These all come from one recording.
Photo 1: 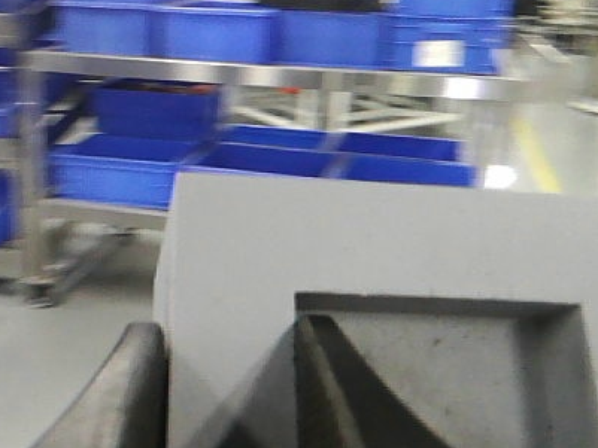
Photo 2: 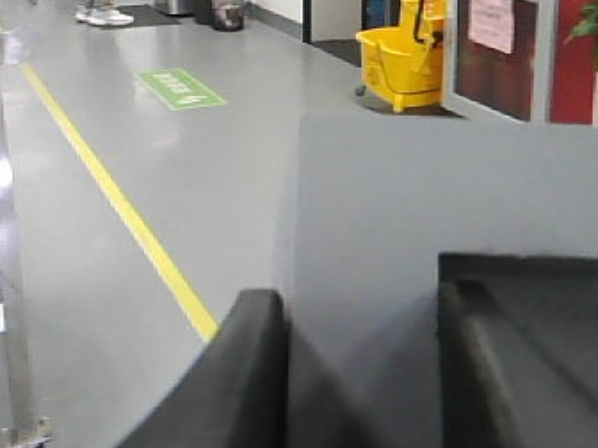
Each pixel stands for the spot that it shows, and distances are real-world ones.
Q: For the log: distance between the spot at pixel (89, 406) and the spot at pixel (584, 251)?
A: 198 centimetres
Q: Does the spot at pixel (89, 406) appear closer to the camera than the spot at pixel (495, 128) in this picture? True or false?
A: false
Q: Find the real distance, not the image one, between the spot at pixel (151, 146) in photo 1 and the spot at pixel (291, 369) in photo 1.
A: 258 centimetres
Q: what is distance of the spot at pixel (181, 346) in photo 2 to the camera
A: 223 centimetres
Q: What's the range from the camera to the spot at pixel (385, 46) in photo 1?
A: 220 centimetres
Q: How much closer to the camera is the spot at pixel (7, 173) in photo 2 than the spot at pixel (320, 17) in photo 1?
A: 58 centimetres
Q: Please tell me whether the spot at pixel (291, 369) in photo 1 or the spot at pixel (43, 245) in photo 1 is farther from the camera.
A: the spot at pixel (43, 245) in photo 1
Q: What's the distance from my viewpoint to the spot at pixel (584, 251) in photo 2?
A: 14 centimetres
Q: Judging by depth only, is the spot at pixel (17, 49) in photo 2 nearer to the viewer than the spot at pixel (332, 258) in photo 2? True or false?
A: false
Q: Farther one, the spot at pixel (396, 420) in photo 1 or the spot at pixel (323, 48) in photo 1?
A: the spot at pixel (323, 48) in photo 1
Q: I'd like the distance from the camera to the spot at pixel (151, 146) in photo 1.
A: 262 centimetres
